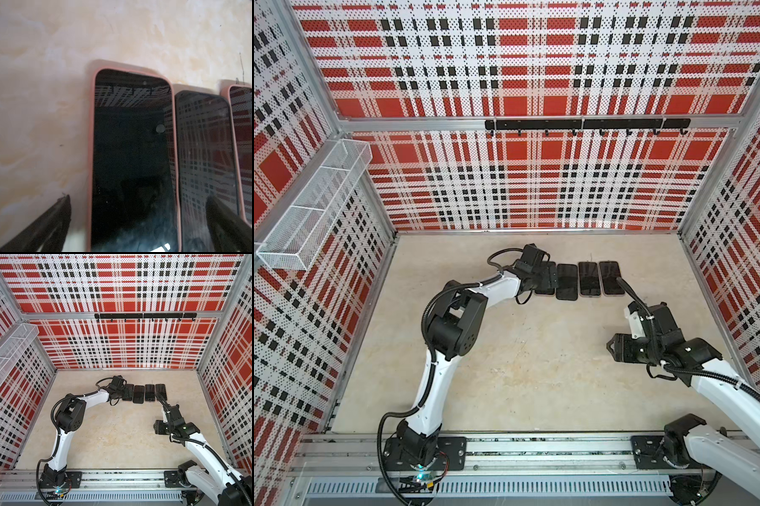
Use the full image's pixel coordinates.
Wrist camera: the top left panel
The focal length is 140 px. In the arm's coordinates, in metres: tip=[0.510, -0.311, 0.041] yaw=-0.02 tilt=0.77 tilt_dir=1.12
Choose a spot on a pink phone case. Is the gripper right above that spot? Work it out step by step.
Pink phone case: at (89, 153)
Where the gripper would land: (131, 201)
Offset right in the image ≈ -0.031 m
Offset up in the image ≈ 0.033 m
Image right, in the arm's axes = (cos(yaw), sin(yaw)) = (cos(-0.02), sin(-0.02)) = (1.000, -0.020)
Image up, in the arm's axes = (-sin(yaw), cos(yaw)) = (0.020, 1.000)
Move = offset right · image right + offset up · image up = -0.031 · (1.000, -0.020) + 0.033 · (0.020, 1.000) = (-0.030, 0.034) m
Target = tip + move = (0.510, -0.311) + (-0.030, 0.034) = (0.480, -0.277) m
Distance to move = √((-0.030)² + 0.034²) = 0.045 m
Lined up (within 0.02 m)? 0.045 ≥ 0.02, so no
